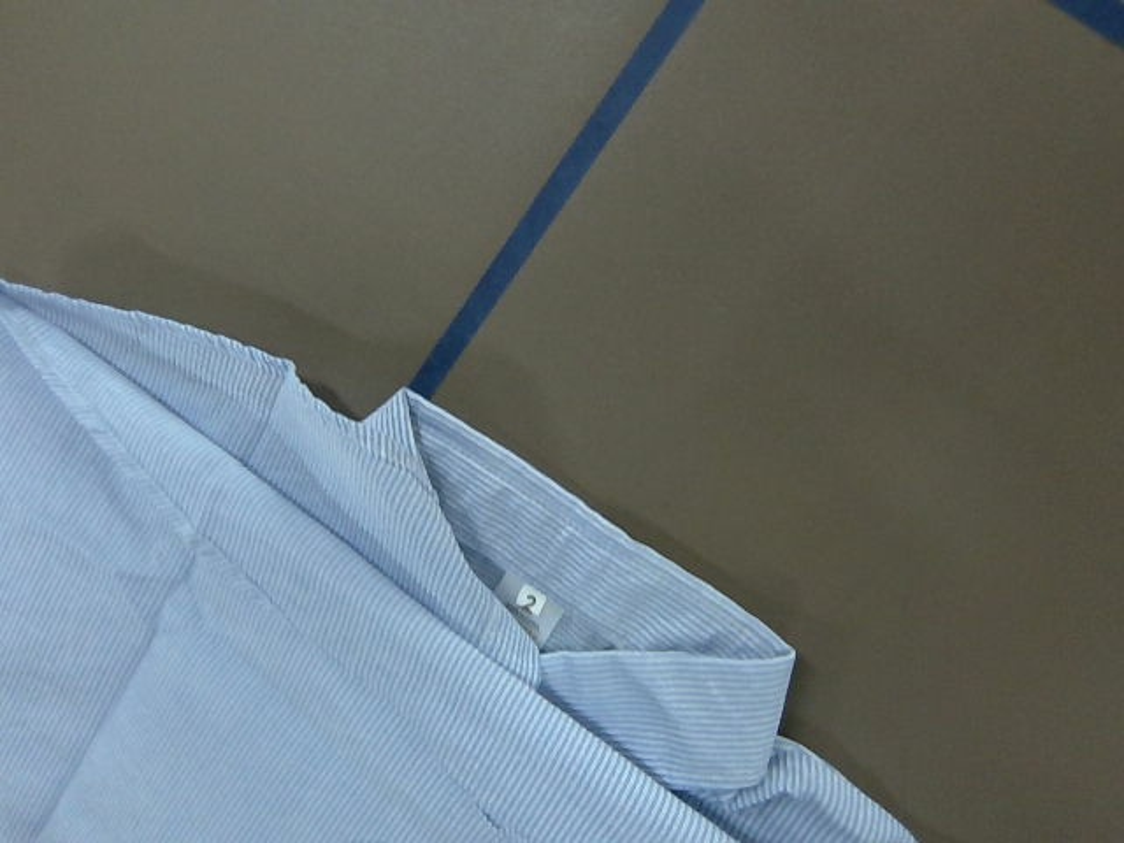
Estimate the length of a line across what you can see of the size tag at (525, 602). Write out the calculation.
True size ≈ 2.5 cm
Edges: (503, 579), (552, 629)
Size in pixels = √((552 − 503)² + (629 − 579)²) = 70 px
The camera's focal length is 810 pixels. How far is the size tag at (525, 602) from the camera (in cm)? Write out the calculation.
Distance from the camera = focal length × true size / size in pixels = 810 × 2.5 / 70 = 28.9 cm
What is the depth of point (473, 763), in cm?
29.6
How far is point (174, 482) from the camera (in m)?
0.33
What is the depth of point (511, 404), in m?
0.29
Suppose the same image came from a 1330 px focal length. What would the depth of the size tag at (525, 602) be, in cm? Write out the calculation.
Distance from the camera = focal length × true size / size in pixels = 1330 × 2.5 / 70 = 47.5 cm
